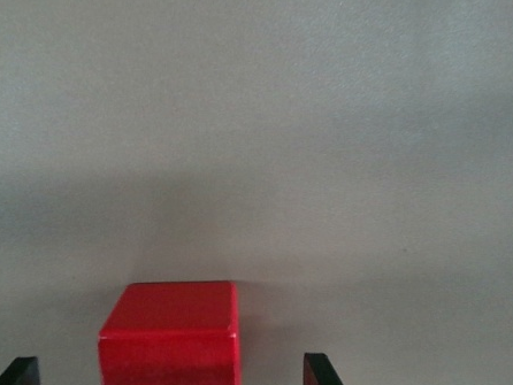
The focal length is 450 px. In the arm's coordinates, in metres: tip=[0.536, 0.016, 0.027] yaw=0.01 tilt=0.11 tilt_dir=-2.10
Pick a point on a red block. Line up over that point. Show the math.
Red block: at (169, 340)
Going straight down, the gripper lands at: (174, 364)
Gap right in the image ≈ -0.001 m
Gap up in the image ≈ 0.014 m
Image right, in the arm's axes = (cos(yaw), sin(yaw)) = (cos(0.01), sin(0.01)) = (1.000, 0.010)
Image up, in the arm's axes = (-sin(yaw), cos(yaw)) = (-0.010, 1.000)
Move = gap right × image right + gap up × image up = -0.001 × (1.000, 0.010) + 0.014 × (-0.010, 1.000) = (-0.001, 0.014) m
Goal = tip + move = (0.536, 0.016) + (-0.001, 0.014) = (0.535, 0.030) m
Length of the move = √((-0.001)² + 0.014²) = 0.014 m
Already lined up (within 0.02 m)? 0.014 < 0.02, so yes
